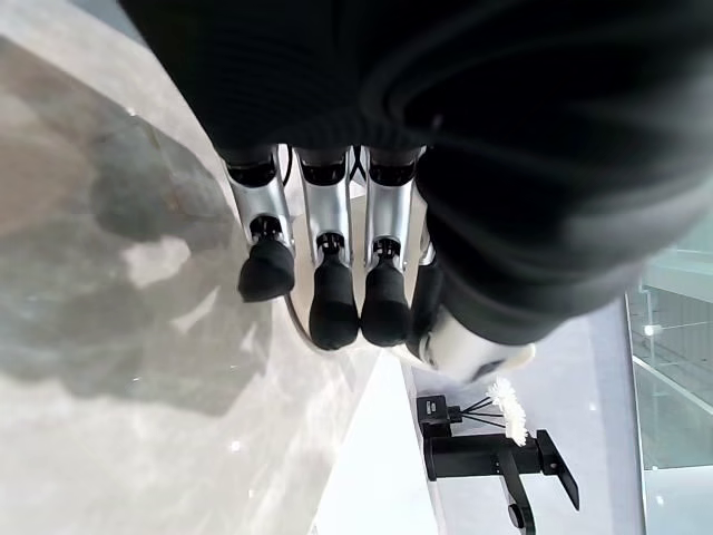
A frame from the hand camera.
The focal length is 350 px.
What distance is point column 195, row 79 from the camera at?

6.9 centimetres

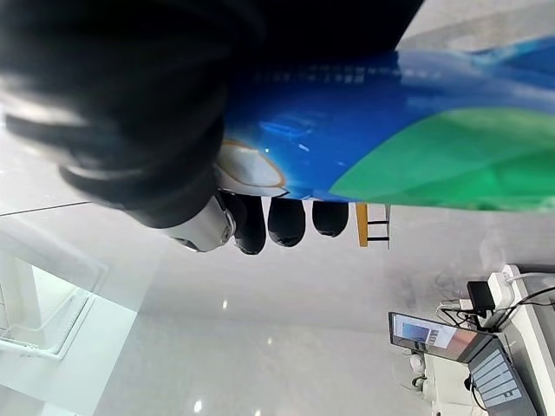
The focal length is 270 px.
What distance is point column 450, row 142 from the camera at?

6.8 centimetres

